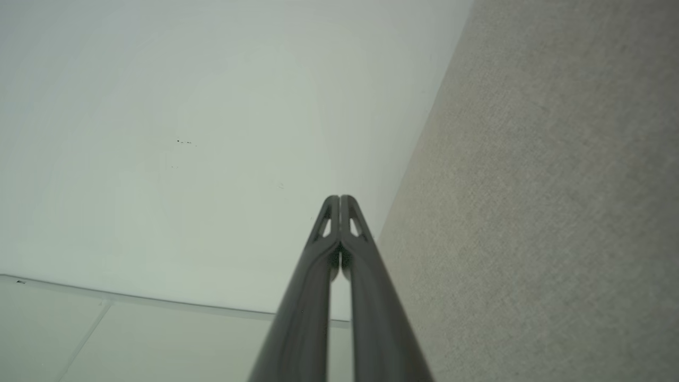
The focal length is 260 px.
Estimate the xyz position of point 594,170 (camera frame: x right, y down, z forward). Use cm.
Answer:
(13.8, -0.9, 13.4)

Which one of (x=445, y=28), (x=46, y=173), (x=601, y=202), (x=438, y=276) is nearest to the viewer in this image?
(x=601, y=202)

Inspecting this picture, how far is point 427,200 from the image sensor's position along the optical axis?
326 mm

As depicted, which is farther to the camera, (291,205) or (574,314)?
(291,205)

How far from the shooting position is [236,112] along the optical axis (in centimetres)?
58.5

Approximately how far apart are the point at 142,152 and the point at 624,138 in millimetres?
763

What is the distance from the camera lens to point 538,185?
0.17 m

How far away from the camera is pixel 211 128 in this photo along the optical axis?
0.57m

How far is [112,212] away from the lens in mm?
707

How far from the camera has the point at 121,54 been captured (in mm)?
488

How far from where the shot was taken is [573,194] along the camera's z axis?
5.67 inches

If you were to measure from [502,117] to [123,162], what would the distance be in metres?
0.77

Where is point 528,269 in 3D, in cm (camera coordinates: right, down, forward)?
(12.5, 5.4, 16.7)

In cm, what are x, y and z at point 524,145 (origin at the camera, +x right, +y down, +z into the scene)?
(13.5, -3.0, 18.4)

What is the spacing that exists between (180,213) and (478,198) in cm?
71.9

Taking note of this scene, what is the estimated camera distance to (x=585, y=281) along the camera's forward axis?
0.13 meters

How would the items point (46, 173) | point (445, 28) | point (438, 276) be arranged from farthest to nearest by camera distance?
1. point (46, 173)
2. point (445, 28)
3. point (438, 276)

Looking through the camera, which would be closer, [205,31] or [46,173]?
[205,31]

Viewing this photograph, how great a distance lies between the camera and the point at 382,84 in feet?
1.79

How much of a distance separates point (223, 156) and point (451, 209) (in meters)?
0.52

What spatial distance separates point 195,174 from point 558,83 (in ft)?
2.21

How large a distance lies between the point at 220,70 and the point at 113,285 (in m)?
0.85

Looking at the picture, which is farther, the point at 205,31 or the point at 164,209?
the point at 164,209
